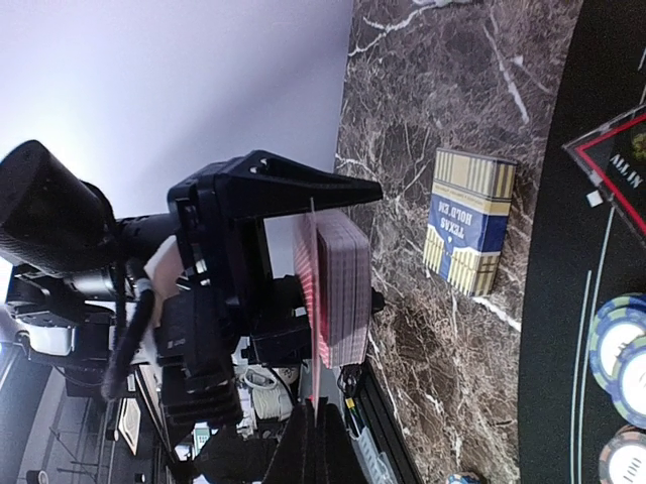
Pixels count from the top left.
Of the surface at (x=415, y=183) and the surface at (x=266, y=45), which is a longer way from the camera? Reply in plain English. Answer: The surface at (x=266, y=45), by depth.
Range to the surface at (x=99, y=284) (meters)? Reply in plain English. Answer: 0.175 meters, roughly.
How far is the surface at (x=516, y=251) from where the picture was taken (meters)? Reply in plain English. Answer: Roughly 0.189 meters.
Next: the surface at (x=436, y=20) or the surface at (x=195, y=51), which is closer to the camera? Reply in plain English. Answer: I'd say the surface at (x=436, y=20).
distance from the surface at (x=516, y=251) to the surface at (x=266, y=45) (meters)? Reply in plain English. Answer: 0.463 meters or so.
